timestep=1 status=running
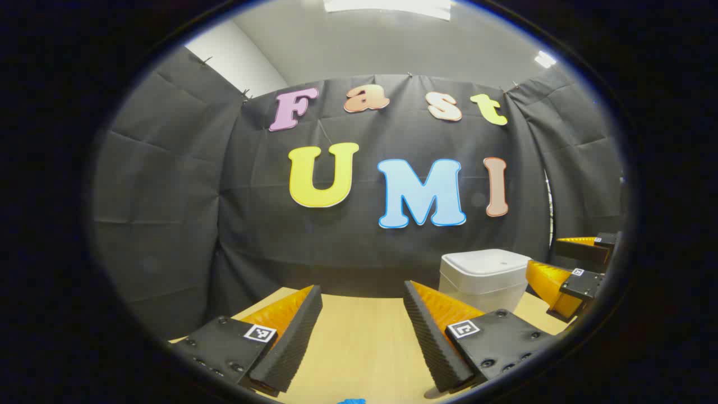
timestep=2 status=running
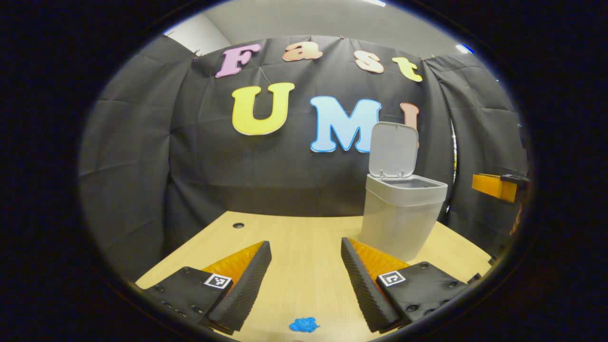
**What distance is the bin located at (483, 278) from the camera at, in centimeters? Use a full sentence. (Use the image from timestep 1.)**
The camera sees the bin located at (483, 278) at a depth of 26.7 centimeters.

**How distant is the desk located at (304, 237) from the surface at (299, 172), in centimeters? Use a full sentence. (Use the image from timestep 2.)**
The distance of the surface at (299, 172) from the desk located at (304, 237) is about 34.5 centimeters.

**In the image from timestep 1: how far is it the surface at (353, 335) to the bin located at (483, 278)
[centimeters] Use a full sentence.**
The distance from the surface at (353, 335) to the bin located at (483, 278) is 41.6 centimeters.

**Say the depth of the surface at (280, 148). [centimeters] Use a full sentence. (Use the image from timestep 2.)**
As far as I can tell, the surface at (280, 148) is 71.1 centimeters from the camera.

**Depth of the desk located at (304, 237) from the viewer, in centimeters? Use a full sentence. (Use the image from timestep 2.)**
From where the picture was taken, the desk located at (304, 237) is about 55.4 centimeters away.

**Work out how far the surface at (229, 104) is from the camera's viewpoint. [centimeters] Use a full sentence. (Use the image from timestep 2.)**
Relative to the camera, the surface at (229, 104) sits at a depth of 65.5 centimeters.

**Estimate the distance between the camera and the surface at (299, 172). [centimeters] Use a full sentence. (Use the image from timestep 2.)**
The camera depth at the surface at (299, 172) is 73.3 centimeters.

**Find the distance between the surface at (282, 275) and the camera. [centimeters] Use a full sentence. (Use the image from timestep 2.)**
Along the camera's viewing axis, the surface at (282, 275) is 33.9 centimeters out.

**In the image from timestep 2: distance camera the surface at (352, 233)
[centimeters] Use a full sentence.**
Along the camera's viewing axis, the surface at (352, 233) is 57.0 centimeters out.

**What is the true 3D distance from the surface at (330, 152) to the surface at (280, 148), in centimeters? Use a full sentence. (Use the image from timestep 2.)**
As the crow flies, the surface at (330, 152) to the surface at (280, 148) is 24.3 centimeters.

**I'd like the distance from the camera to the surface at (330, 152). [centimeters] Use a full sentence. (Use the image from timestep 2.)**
The camera's distance to the surface at (330, 152) comes out to 71.4 centimeters.

